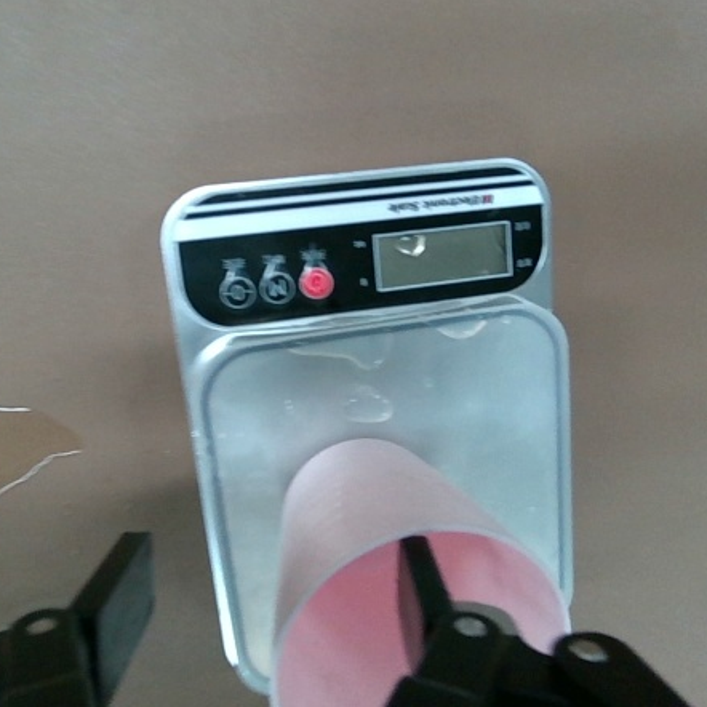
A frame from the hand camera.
would 130mm of forward travel leave the gripper short of the scale at pixel (365, 418)
Reply YES or NO.
Answer:
NO
Where do I need to move, side to side and up and down, to be pointing at the scale at pixel (365, 418)?
Answer:
Right by 29mm and up by 25mm
